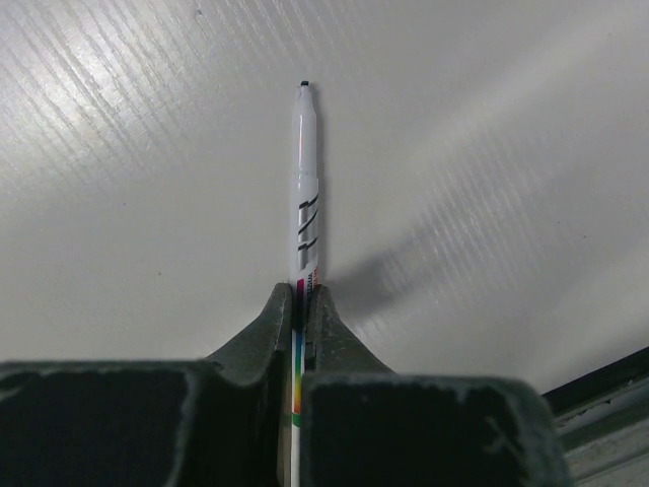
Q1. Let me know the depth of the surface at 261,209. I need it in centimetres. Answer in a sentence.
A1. The camera is separated from the surface at 261,209 by 14.2 cm.

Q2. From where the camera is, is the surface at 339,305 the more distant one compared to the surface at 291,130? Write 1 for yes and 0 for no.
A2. 1

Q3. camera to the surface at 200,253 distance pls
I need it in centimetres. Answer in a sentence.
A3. The camera is separated from the surface at 200,253 by 14.7 cm.

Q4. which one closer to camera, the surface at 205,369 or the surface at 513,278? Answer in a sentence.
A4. In the comparison between the surface at 205,369 and the surface at 513,278, the closer to the camera is the surface at 205,369.

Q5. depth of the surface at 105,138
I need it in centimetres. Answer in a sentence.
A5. The range from the camera to the surface at 105,138 is 13.4 cm.

